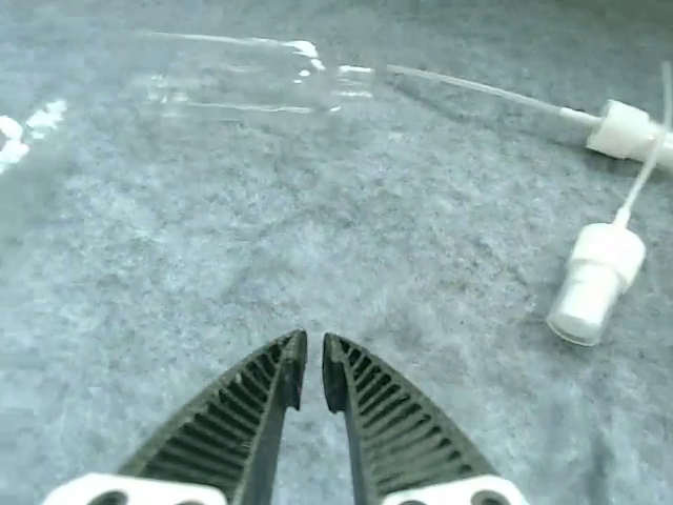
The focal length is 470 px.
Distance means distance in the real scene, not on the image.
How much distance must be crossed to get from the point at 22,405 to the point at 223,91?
172 millimetres

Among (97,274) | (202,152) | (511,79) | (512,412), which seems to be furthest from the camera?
(511,79)

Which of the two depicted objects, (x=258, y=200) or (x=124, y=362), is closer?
(x=124, y=362)

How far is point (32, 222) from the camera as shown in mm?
207

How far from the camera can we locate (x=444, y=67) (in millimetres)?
263

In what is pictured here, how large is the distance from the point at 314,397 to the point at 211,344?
43mm

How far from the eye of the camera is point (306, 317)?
18.0 centimetres

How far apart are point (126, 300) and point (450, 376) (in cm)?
12.6

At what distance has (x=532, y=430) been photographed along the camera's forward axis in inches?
6.17

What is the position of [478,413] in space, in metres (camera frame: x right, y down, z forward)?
(0.044, 0.054, 0.160)

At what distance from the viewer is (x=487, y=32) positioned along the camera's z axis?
28.1 cm

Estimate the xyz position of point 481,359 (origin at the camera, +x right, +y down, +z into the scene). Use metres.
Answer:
(0.047, 0.038, 0.170)

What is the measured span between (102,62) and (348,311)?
0.211m

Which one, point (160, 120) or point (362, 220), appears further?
point (160, 120)

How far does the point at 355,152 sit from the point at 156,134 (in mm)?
100

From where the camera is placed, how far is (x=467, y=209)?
0.682 ft

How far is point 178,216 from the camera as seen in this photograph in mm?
208

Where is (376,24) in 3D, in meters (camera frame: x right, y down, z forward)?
(0.017, -0.138, 0.287)

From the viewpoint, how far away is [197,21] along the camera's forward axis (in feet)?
0.955

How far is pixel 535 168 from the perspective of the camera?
220mm

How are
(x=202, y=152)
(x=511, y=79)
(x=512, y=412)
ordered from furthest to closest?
1. (x=511, y=79)
2. (x=202, y=152)
3. (x=512, y=412)

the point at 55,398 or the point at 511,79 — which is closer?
the point at 55,398

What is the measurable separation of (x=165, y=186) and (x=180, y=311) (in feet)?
0.217
